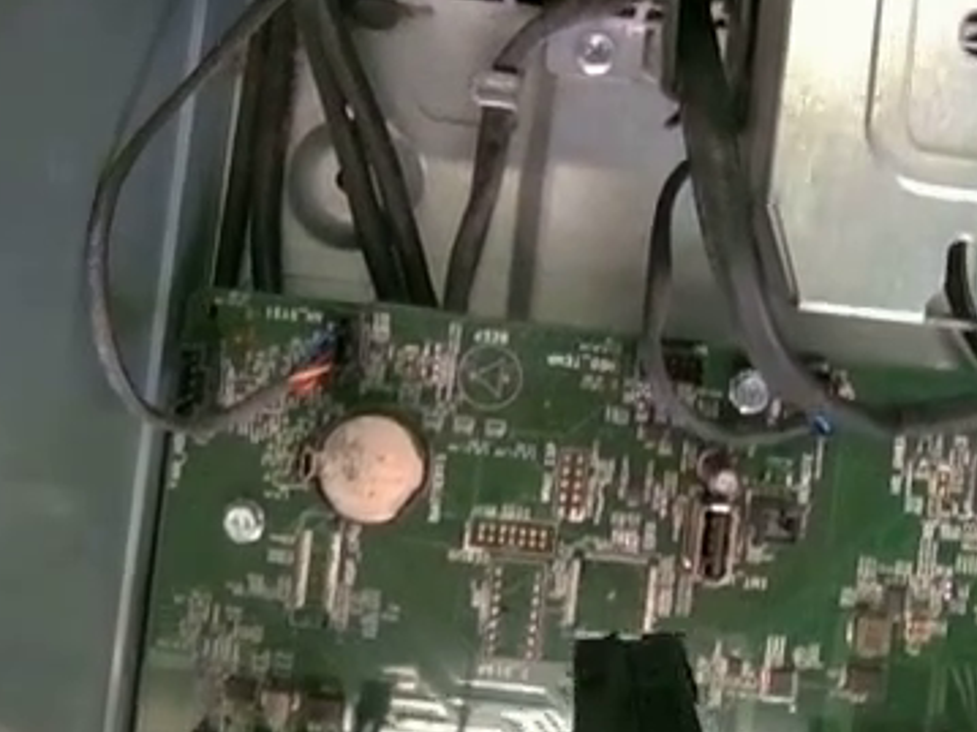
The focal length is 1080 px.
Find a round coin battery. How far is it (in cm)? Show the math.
Position in the image: (368, 466)
Opposite edges: (330, 428), (407, 505)
Size in the image = √((407 − 330)² + (505 − 428)²) = 109 px
True size ≈ 2.0 cm
Depth = focal length × true size ÷ size in the image = 1080 × 2.0 ÷ 109 = 19.8 cm
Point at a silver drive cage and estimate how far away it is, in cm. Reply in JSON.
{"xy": [975, 36], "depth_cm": 13.2}
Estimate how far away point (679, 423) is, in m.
0.208
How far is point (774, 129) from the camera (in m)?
0.131
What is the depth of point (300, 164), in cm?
22.6
